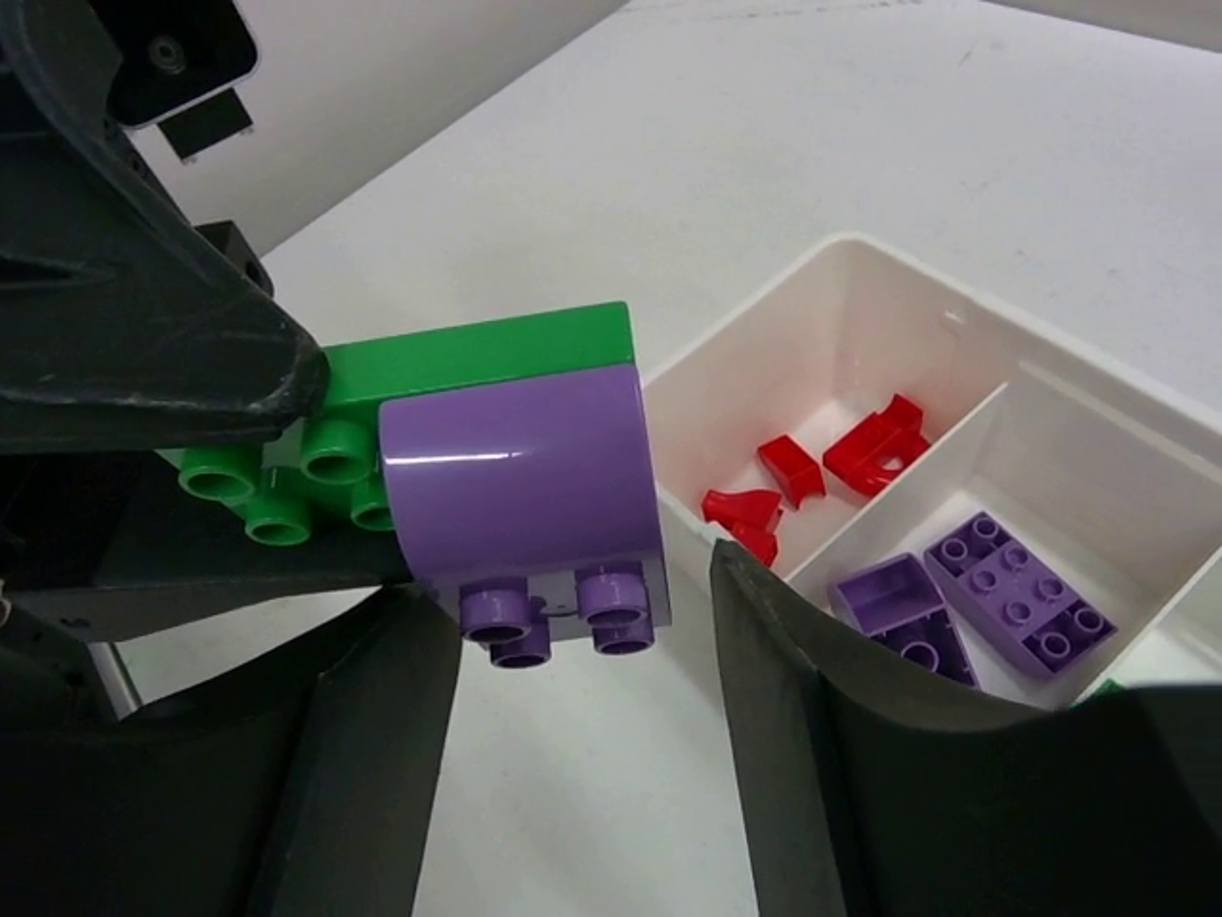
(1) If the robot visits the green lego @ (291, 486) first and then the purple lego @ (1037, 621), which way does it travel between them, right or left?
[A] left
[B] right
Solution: B
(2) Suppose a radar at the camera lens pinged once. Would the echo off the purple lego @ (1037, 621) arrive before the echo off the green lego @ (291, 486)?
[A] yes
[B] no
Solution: B
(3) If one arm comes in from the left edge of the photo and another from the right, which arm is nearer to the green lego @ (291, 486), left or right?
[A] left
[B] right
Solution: A
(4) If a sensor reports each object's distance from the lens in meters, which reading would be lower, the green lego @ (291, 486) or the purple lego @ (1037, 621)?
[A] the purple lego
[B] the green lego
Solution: B
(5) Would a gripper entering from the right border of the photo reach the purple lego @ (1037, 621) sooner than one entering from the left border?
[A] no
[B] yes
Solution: B
